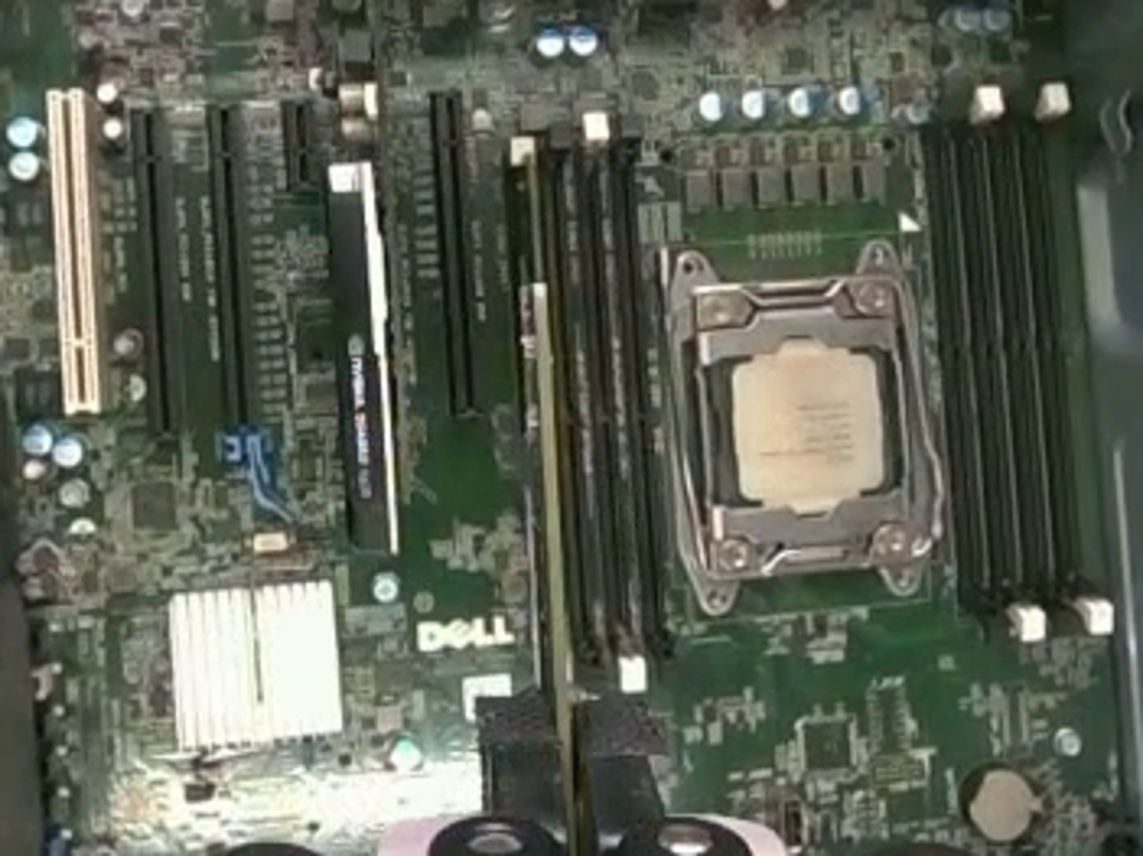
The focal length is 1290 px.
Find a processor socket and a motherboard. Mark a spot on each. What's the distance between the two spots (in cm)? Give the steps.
Processor socket: pixel (802, 454), depth ≈ 36.4 cm
Motherboard: pixel (457, 317), depth ≈ 35.3 cm
Gap in the image plane ≈ 10.5 cm
Depth gap = 36.4 - 35.3 = 1.1 cm
Total distance = √(gap in the image plane² + depth gap²) = √(10.5² + 1.1²) = 10.6 cm
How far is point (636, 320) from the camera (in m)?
0.37
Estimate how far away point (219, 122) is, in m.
0.35
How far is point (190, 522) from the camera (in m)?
0.35
